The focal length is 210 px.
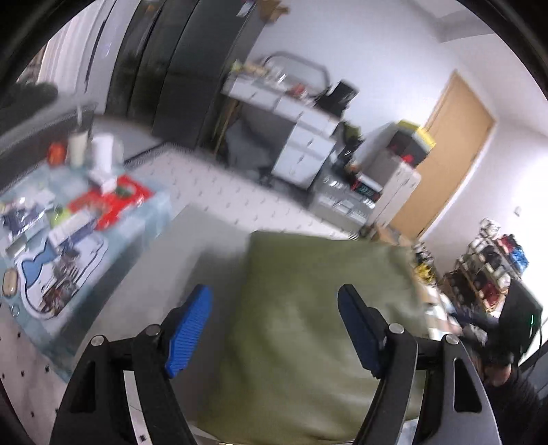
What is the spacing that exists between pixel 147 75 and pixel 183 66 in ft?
1.477

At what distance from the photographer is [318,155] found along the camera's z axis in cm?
156.7

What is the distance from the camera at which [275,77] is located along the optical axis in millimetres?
1298

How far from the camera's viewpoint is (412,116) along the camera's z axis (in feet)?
5.058

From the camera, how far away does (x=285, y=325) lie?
0.190 metres

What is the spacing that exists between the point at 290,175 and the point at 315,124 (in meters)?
0.469

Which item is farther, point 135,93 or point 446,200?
point 446,200

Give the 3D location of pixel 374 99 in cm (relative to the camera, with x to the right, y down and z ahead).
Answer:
(93.6, -126.8, 152.9)

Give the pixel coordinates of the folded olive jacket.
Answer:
(308,342)

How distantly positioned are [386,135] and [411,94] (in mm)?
550

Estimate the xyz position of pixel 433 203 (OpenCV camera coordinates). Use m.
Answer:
(1.918, -0.372, 2.024)

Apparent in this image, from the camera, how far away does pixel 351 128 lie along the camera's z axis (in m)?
1.577

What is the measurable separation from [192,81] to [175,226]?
5.091ft

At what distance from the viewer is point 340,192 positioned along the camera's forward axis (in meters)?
1.472

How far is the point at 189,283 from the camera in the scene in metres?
0.272

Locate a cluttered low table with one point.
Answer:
(151, 219)

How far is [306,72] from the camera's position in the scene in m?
1.474

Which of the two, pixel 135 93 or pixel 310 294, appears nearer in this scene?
pixel 310 294

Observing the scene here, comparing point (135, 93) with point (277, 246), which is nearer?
point (277, 246)
